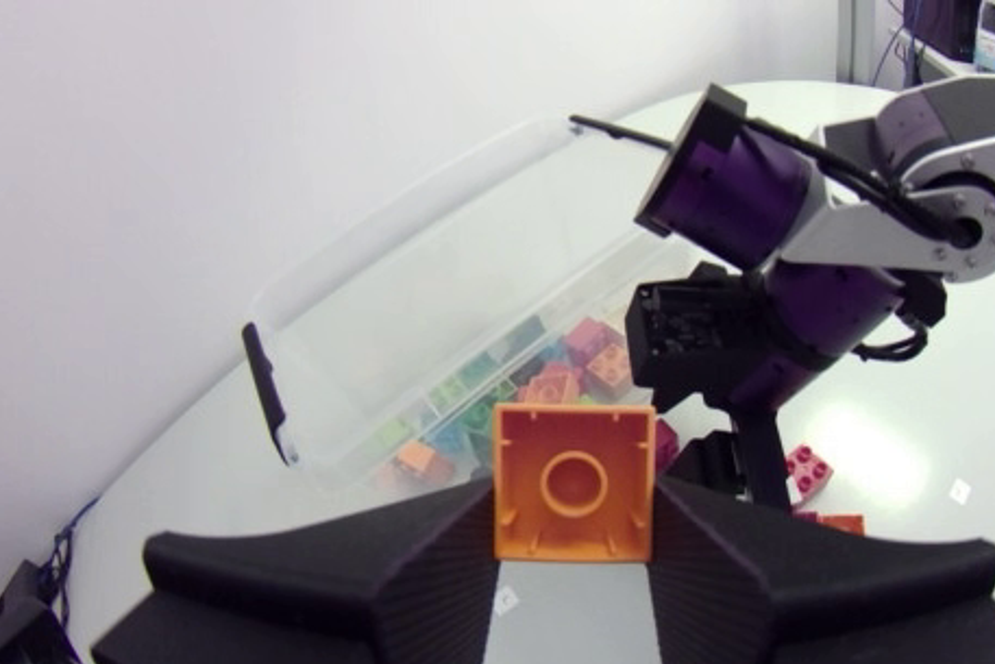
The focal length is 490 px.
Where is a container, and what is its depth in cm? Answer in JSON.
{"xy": [419, 218], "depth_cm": 34.3}
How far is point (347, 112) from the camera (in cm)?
48.9
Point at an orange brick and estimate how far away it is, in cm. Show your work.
Position in the image: (575, 480)
Edge pixels: (495, 482), (652, 482)
Apparent size = 652 - 495 = 157 px
True size ~ 3.2 cm
Depth = focal length * true size / apparent size = 490 * 3.2 / 157 = 10.0 cm
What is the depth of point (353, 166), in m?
0.532
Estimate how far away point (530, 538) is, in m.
0.097
